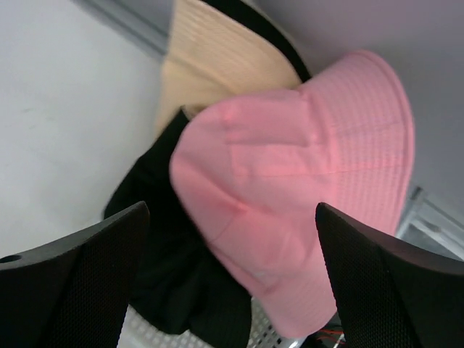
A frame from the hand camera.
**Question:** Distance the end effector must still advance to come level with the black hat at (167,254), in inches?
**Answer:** 1.9 in.

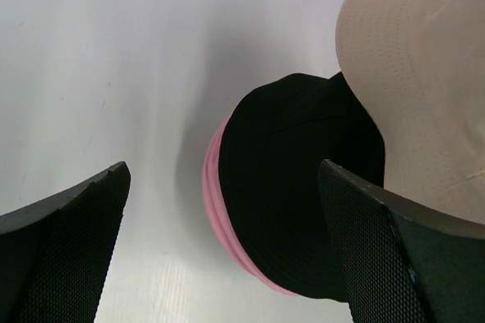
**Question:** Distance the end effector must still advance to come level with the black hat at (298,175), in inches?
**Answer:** 2.3 in.

